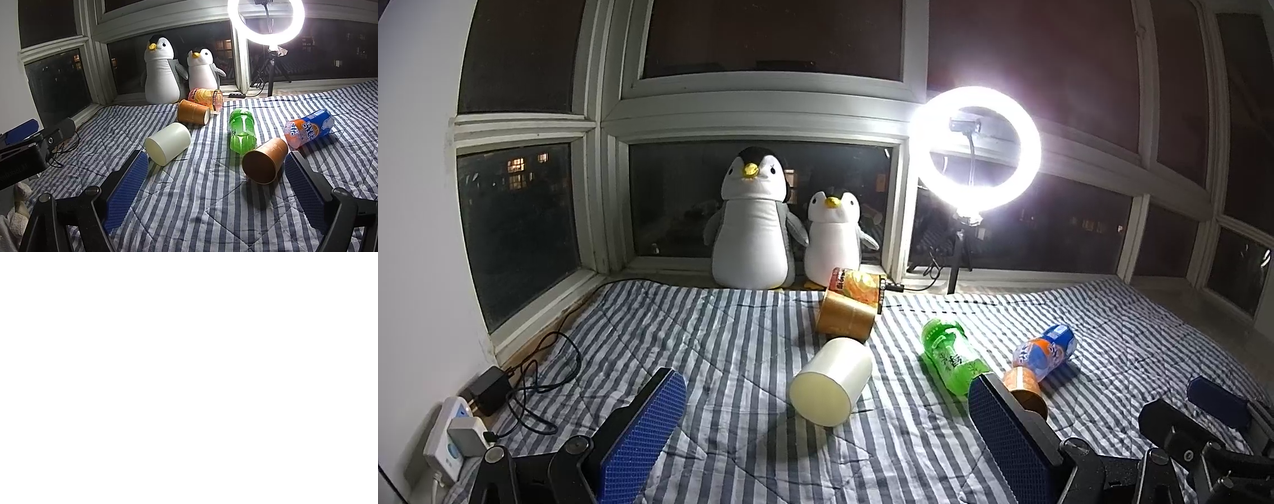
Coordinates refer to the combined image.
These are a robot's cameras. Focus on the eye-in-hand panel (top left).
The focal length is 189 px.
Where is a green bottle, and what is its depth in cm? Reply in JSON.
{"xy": [241, 131], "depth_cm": 40.8}
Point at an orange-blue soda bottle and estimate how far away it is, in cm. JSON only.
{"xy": [307, 128], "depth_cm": 38.7}
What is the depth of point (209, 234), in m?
0.24
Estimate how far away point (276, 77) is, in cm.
82.1
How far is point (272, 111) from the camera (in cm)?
59.1
